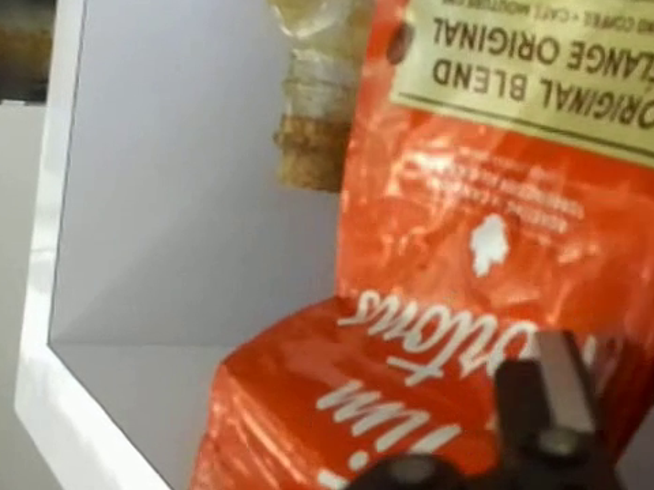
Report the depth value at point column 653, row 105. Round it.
6 in.
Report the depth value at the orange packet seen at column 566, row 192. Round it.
7 in.
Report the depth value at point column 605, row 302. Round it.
6 in.
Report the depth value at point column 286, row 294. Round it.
17 in.
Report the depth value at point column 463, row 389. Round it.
7 in.
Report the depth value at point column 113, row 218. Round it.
16 in.
